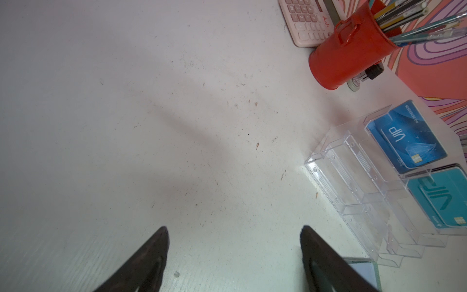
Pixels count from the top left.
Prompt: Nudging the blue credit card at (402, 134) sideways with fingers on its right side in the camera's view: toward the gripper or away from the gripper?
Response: toward the gripper

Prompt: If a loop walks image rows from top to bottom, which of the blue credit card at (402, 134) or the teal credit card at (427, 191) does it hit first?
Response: the blue credit card

